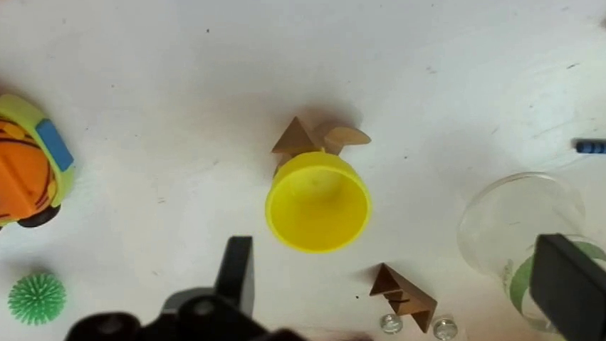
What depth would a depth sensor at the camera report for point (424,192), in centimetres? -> 38.0
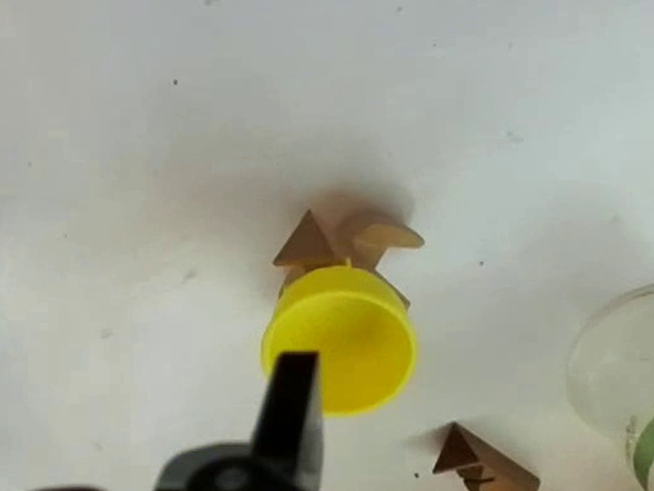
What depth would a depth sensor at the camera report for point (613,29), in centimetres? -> 37.5
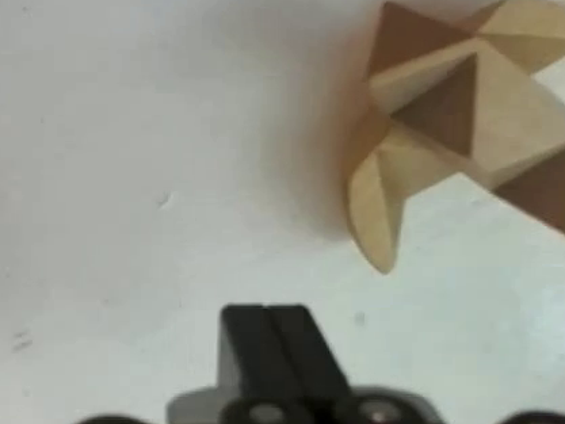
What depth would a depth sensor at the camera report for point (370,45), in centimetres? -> 25.6
